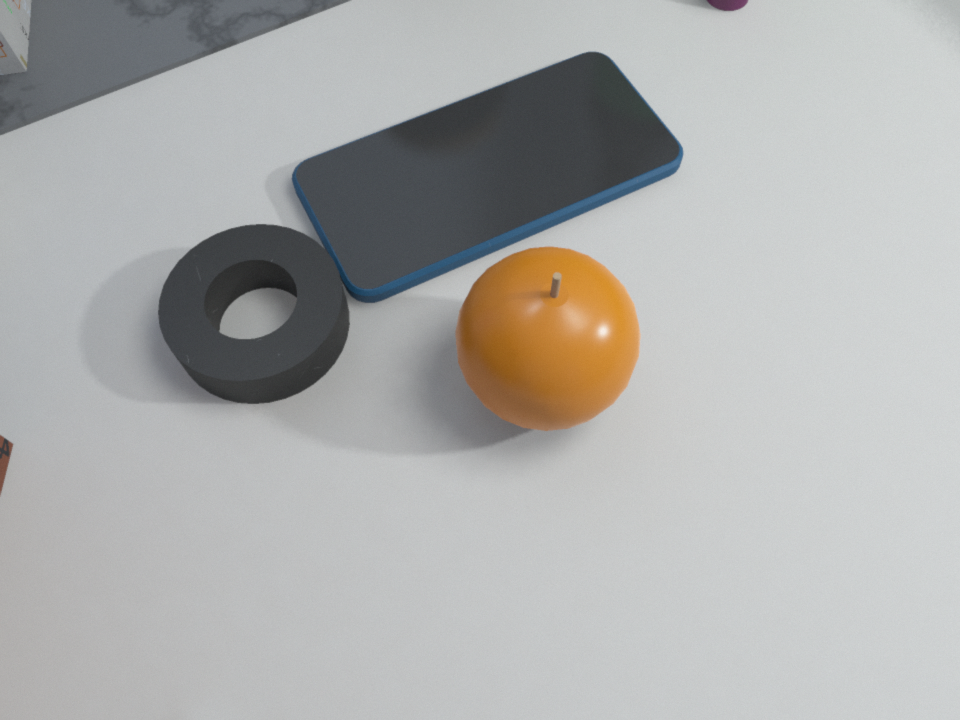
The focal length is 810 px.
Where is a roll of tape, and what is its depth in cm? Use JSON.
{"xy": [238, 275], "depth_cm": 29.2}
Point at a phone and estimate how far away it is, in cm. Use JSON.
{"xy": [482, 174], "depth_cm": 31.8}
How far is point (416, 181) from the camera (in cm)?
31.6
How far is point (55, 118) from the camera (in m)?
0.341
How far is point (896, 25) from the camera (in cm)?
36.8
